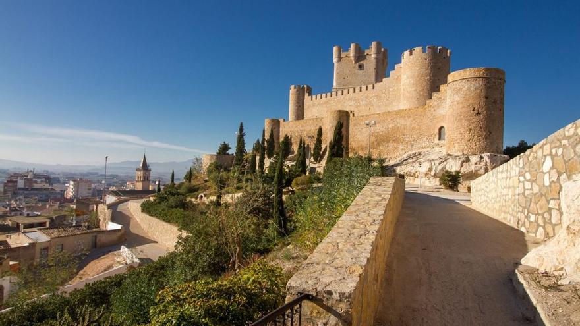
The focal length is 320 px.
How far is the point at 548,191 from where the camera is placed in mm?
4258

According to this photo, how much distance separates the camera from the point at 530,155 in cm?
497

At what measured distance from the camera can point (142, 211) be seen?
30.8 m

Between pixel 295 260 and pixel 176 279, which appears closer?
pixel 295 260

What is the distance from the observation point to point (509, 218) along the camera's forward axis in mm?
6039

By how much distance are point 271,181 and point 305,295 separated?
66.1ft

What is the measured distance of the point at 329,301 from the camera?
2.08m

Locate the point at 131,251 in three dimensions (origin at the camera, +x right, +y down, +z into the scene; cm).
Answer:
(-1103, 614, 2205)

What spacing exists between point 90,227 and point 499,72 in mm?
36379

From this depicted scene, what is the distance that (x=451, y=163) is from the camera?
19.2 m

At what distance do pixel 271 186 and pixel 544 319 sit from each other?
16.3 metres

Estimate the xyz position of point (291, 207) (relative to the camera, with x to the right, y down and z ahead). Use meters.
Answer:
(0.08, 2.06, 14.79)

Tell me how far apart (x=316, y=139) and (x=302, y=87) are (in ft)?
33.4

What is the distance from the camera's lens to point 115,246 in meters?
27.5

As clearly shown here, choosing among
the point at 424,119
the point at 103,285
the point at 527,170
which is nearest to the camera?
the point at 527,170

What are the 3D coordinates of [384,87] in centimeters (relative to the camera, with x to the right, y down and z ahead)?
(960, -769, 3216)

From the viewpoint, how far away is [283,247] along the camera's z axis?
374 inches

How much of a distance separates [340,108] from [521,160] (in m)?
31.4

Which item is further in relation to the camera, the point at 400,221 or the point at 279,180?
the point at 279,180

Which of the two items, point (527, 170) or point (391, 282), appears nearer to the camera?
point (391, 282)

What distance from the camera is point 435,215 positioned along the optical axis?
752 cm

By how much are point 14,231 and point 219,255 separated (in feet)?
107

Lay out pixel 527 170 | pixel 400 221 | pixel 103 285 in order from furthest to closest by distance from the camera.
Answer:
pixel 103 285
pixel 400 221
pixel 527 170
